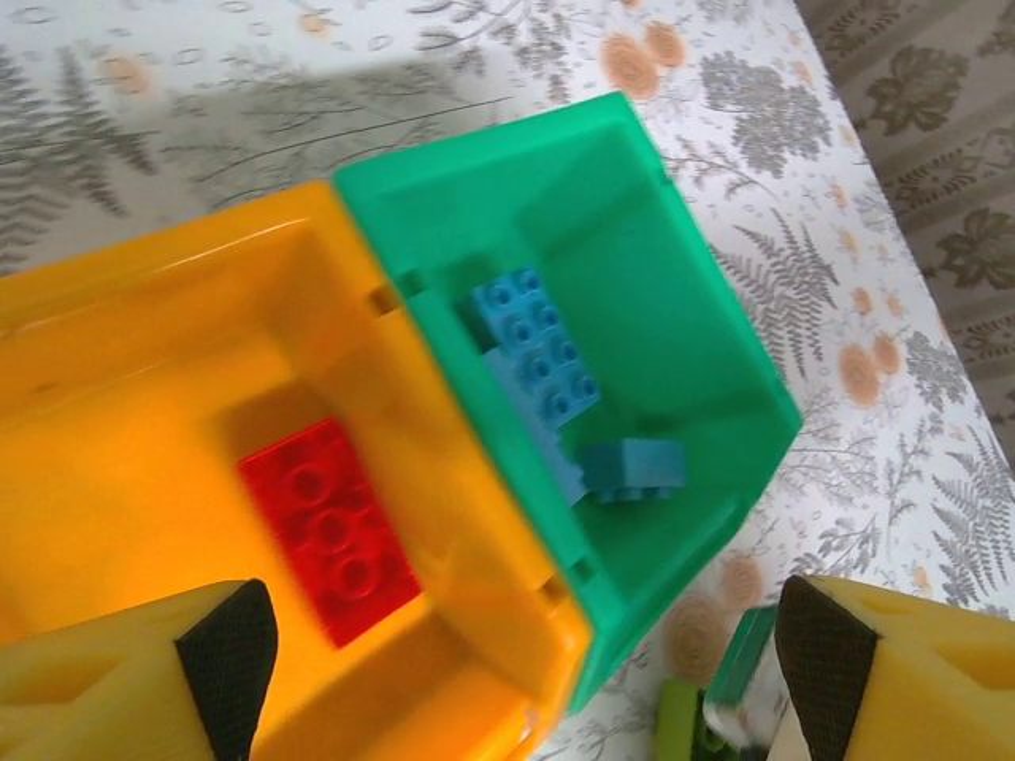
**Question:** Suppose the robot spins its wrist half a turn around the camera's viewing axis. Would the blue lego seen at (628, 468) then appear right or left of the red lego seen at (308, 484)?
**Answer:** Left.

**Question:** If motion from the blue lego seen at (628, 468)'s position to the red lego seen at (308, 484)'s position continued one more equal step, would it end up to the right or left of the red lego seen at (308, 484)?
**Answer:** Left.

